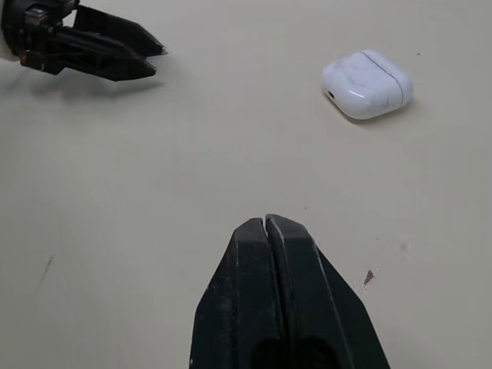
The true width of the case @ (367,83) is 4.9 centimeters.
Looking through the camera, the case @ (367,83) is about 22.6 centimeters away.
